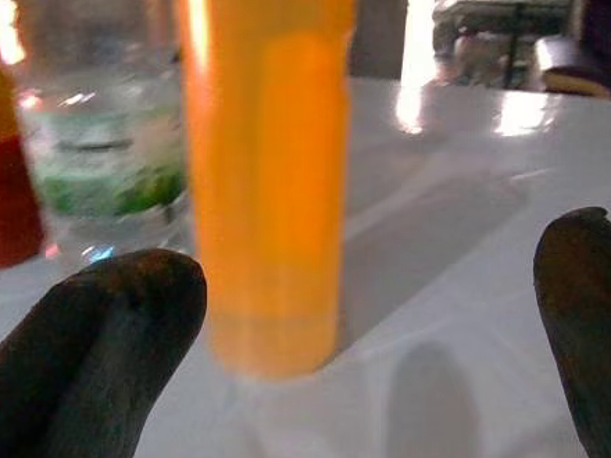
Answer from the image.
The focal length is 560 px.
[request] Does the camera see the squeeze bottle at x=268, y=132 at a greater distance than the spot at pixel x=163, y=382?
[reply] Yes.
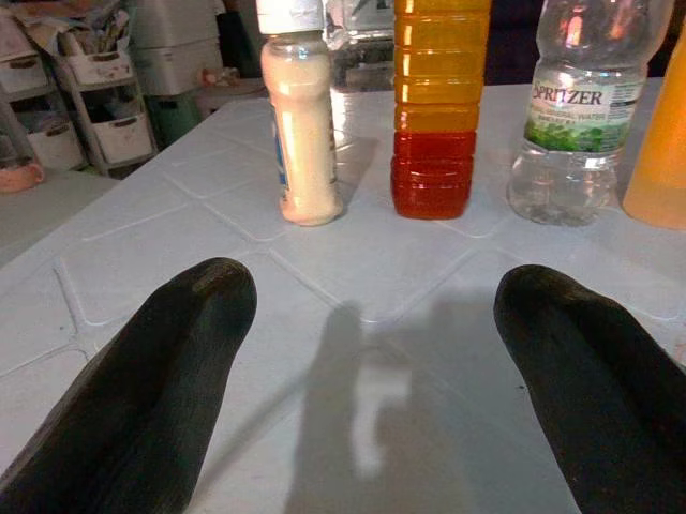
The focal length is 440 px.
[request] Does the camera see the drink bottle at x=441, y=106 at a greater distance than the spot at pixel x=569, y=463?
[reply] Yes.
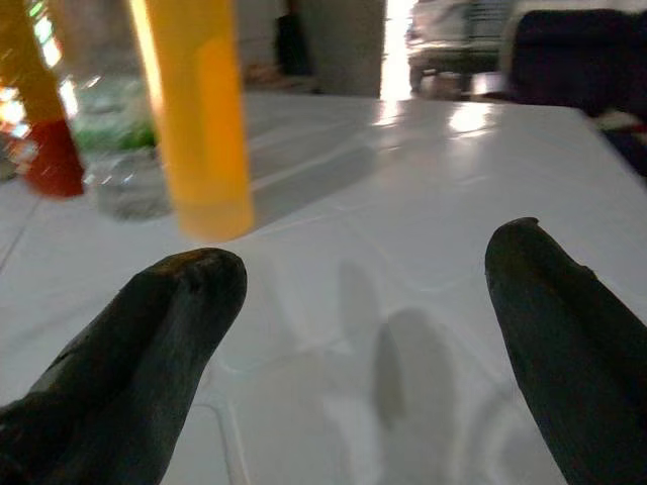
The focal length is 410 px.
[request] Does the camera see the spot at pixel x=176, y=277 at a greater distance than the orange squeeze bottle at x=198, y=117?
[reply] No.
